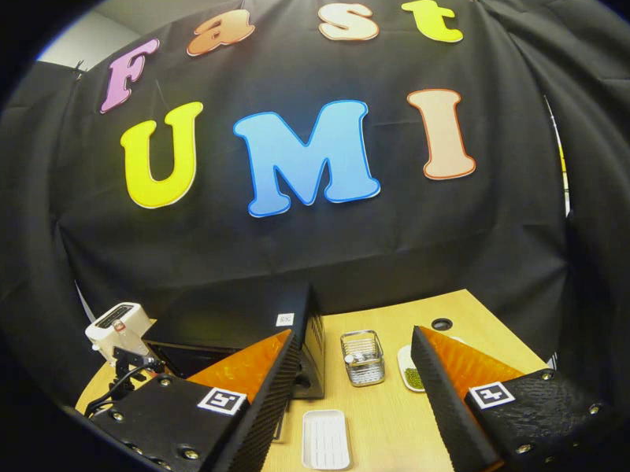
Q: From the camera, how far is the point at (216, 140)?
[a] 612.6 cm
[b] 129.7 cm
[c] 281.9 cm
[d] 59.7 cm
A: d
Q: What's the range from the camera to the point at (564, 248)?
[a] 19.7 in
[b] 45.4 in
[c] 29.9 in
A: a
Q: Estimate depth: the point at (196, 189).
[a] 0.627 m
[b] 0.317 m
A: a
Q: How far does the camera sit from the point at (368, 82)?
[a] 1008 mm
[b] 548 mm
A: b
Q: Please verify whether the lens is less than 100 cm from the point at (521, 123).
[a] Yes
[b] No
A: a
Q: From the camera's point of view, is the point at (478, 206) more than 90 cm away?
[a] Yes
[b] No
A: b
